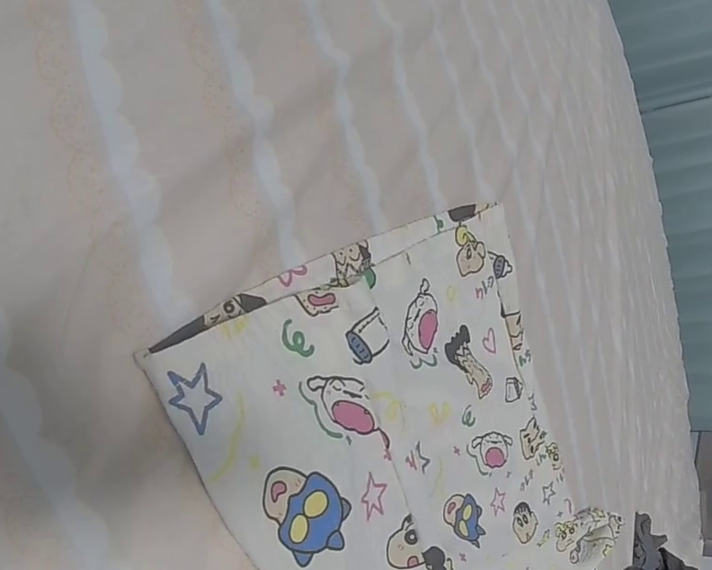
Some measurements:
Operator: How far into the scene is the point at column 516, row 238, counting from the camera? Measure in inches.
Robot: 17.9 in
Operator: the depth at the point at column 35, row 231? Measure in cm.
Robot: 17.0 cm
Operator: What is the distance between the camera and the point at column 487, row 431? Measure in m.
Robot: 0.366 m
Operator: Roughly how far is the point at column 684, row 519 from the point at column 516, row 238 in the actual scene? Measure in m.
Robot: 1.191 m
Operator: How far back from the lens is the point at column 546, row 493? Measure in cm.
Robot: 43.4 cm
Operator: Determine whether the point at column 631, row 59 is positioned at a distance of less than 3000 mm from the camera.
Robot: yes
